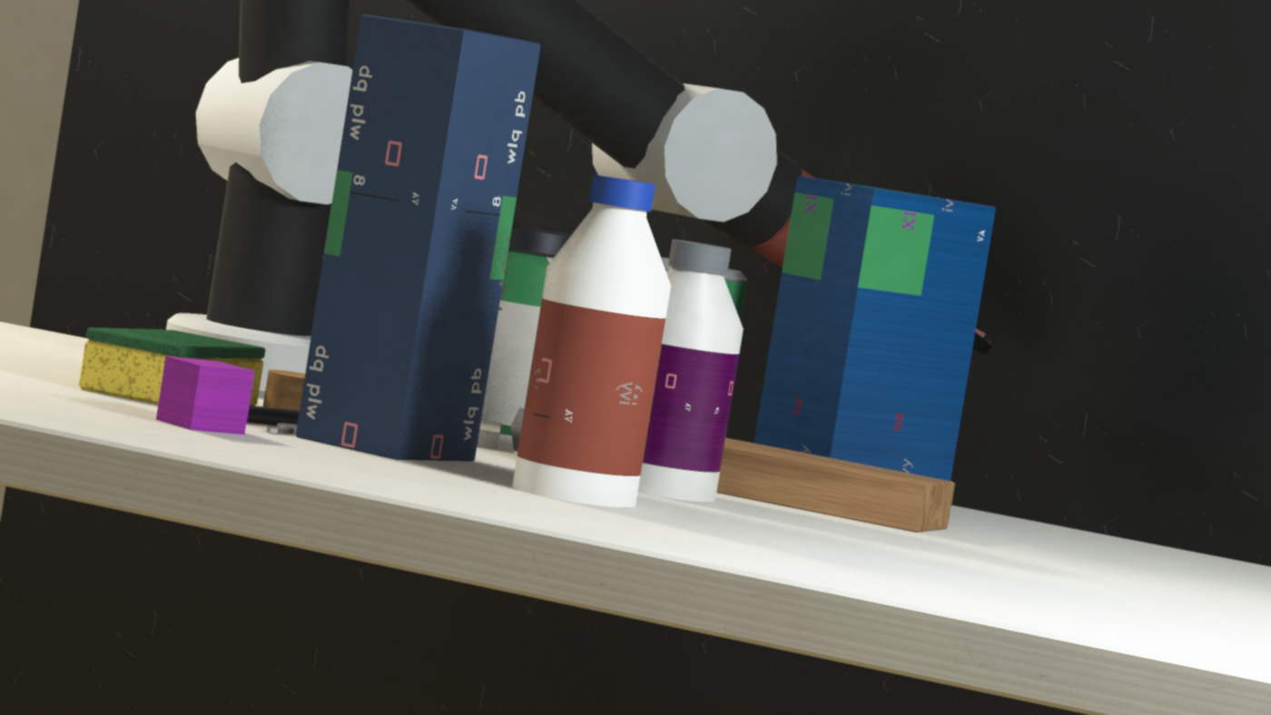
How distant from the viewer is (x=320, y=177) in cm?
207.8

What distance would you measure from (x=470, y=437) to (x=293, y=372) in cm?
14.2

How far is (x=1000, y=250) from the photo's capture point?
243.4 cm

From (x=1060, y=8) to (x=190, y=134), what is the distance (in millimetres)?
634

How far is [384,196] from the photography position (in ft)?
6.07

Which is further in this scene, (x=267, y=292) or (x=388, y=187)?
(x=267, y=292)

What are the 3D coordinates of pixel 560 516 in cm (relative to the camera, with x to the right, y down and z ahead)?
(-3.4, 7.2, 170.0)

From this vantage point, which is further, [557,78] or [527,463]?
[557,78]

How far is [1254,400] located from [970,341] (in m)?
0.41

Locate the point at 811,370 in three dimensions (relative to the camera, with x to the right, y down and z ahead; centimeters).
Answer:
(9.3, 0.7, 199.3)

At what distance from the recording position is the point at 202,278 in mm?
2646

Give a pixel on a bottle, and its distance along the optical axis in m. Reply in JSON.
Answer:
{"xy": [596, 355], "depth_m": 1.770}

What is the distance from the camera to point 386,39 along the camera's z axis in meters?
1.85

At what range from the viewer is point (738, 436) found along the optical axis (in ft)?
8.20

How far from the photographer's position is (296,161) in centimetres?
206.9

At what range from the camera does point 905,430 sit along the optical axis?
200.7cm

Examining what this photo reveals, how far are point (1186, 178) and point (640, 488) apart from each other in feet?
2.13

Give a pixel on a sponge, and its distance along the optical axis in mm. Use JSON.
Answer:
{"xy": [143, 360], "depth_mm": 1929}

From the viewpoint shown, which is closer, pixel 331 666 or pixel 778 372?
pixel 778 372
